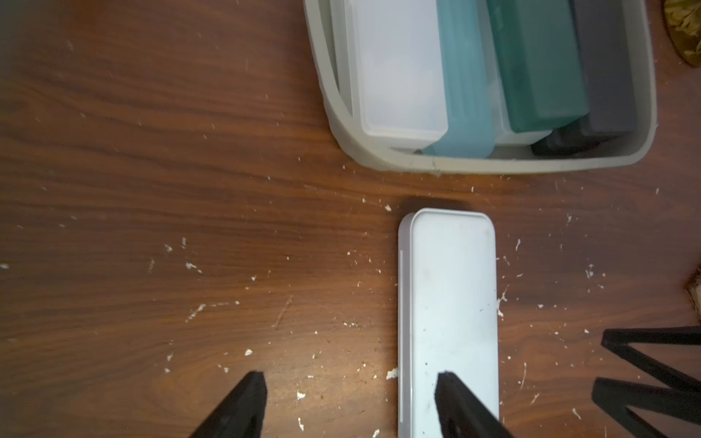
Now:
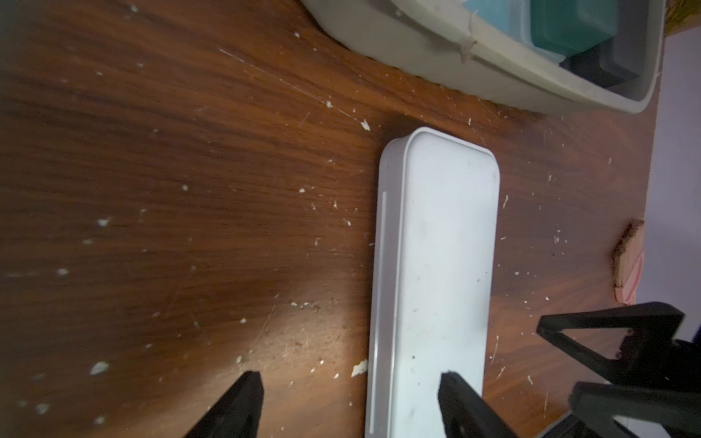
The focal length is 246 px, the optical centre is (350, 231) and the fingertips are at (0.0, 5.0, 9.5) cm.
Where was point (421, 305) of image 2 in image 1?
[429, 327]
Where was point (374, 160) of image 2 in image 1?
[395, 229]
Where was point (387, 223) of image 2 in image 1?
[404, 271]
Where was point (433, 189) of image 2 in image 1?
[433, 247]
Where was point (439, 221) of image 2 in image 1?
[439, 268]
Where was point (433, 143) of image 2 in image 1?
[430, 218]
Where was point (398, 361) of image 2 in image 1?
[414, 366]
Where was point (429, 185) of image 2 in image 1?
[429, 245]
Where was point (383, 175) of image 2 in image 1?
[400, 239]
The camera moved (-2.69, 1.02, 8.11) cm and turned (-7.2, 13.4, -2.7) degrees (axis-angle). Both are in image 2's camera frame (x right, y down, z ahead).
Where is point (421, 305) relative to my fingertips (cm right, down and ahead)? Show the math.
In image 1: (429, 327)
Lens distortion: small
With the camera's turn undone = (429, 327) rotated by (7.2, -13.4, 2.7) degrees = (364, 292)
Shift in x = 364 - 421 = -57 px
Pixels from centre = 364 - 350 = 14 px
Depth = (focal length × move right - pixels from centre × move ahead) / shift = (246 × (-2.69) - 14 × 8.11) / (-57) = (-661.74 - 113.54) / (-57) = -775.28 / (-57) = 13.6 cm
Right of the camera ≈ 3.9 cm
Down from the camera ≈ 3.8 cm
From the fingertips = (right, down, depth) - fingertips = (3.9, 3.8, 13.6) - (0.0, 5.0, 9.5) = (3.9, -1.2, 4.1) cm
Between the fingers? no
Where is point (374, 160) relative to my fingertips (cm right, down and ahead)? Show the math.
In image 1: (395, 229)
Lens distortion: small, but non-square pixels can throw off triangulation
Depth by eye ≈ 15.2 cm
Right of the camera ≈ 1.5 cm
Down from the camera ≈ -4.1 cm
From the fingertips = (right, down, depth) - fingertips = (1.5, -4.1, 15.2) - (0.0, 5.0, 9.5) = (1.5, -9.1, 5.7) cm
Between the fingers? no
